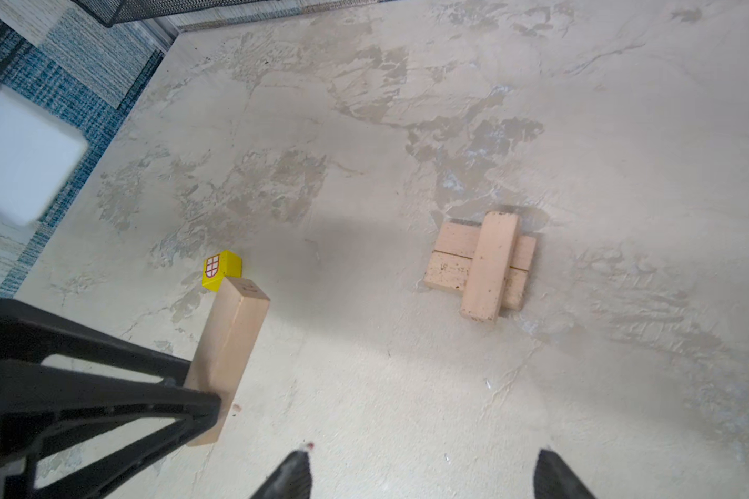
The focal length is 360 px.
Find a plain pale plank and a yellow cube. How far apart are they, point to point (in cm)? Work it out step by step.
Plain pale plank: pixel (499, 227), depth: about 25.5 cm
Yellow cube: pixel (223, 264), depth: about 34.3 cm
Difference across the image: about 24.8 cm
Depth difference = 34.3 - 25.5 = 8.8 cm
Distance = sqrt(difference across the image^2 + depth difference^2) = sqrt(24.8^2 + 8.8^2) = 26.3 cm
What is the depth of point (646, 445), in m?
0.21
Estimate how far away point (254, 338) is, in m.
0.17
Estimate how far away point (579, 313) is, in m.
0.24
